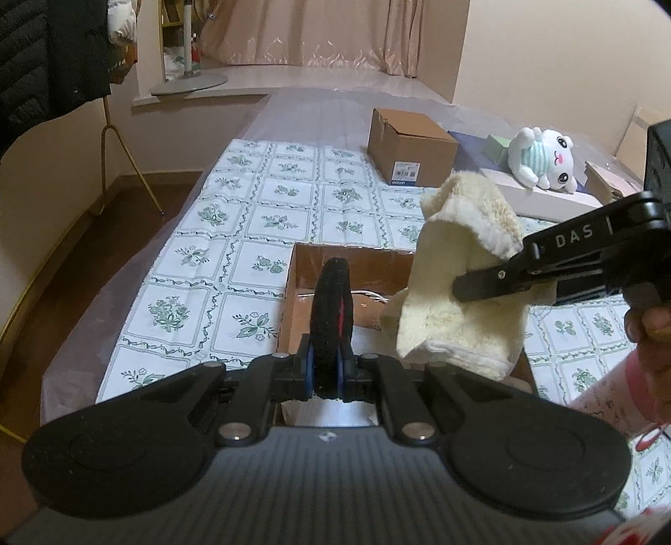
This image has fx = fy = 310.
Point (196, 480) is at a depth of 4.3 cm.
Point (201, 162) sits 140.4 cm from the camera.
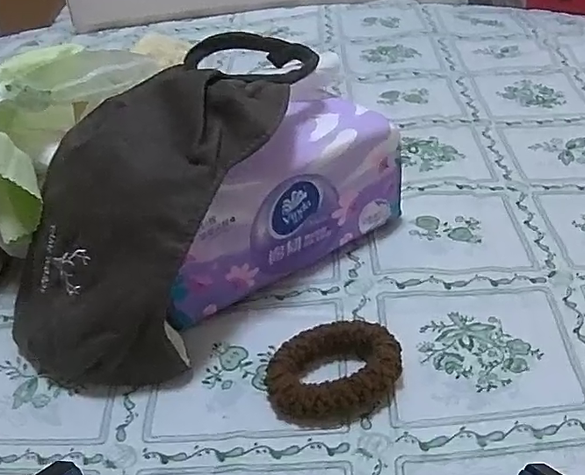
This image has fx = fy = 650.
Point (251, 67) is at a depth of 34.7 cm.
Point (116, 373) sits 27.0 cm from the camera.
